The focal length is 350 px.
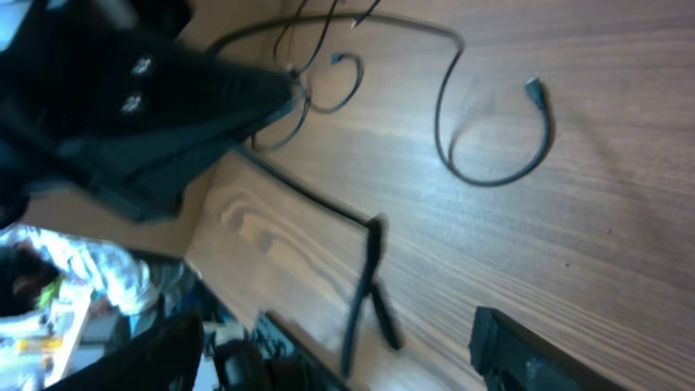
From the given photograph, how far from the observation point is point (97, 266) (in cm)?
108.9

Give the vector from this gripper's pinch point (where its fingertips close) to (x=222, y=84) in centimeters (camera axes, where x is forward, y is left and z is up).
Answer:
(5.3, 5.1, 8.1)

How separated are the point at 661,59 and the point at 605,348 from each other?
0.909 ft

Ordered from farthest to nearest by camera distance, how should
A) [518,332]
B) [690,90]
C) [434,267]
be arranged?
[434,267], [690,90], [518,332]

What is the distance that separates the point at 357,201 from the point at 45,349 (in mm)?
2104

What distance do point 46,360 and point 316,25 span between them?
2123 millimetres

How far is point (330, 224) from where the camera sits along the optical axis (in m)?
0.578

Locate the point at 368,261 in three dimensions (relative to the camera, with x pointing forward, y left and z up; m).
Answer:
(0.506, -0.035, -0.095)

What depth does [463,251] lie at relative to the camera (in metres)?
0.418

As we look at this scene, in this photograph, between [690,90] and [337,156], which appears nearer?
[690,90]

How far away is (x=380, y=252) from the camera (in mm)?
497

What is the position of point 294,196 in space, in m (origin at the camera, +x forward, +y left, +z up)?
(0.660, 0.092, -0.002)

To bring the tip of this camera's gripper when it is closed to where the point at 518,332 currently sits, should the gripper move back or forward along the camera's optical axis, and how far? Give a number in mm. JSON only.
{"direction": "back", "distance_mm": 19}

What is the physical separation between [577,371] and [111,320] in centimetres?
259.5

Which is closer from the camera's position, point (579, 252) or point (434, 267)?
point (579, 252)

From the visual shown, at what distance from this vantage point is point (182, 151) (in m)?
0.145

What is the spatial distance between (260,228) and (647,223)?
1.955 feet

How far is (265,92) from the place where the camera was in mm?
147

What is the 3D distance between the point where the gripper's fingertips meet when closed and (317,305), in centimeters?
47.9

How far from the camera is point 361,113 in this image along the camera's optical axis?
1.961 feet

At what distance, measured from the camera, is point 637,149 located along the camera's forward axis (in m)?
0.329

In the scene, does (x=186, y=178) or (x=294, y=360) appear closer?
(x=186, y=178)

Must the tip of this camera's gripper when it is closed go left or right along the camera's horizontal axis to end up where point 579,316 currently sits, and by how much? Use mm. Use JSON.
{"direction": "right", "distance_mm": 221}

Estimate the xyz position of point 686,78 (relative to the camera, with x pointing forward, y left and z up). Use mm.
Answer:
(318, -312, 106)

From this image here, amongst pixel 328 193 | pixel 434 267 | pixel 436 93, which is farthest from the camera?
pixel 328 193

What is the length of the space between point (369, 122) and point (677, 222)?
0.397 meters

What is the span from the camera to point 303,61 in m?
0.764
